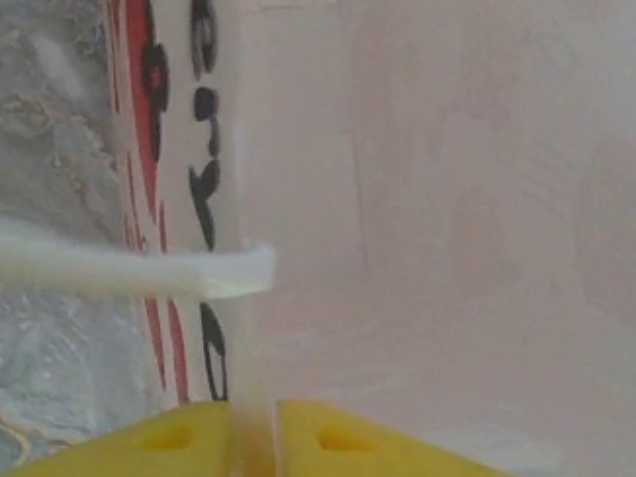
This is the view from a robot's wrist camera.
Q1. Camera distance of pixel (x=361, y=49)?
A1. 35.2 centimeters.

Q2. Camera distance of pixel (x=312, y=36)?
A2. 34.4 centimeters.

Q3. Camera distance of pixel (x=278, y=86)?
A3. 34.1 centimeters.

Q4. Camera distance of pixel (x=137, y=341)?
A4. 34.6 centimeters.

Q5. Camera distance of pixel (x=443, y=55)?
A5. 35.3 centimeters.

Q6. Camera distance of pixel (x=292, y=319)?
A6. 35.7 centimeters.

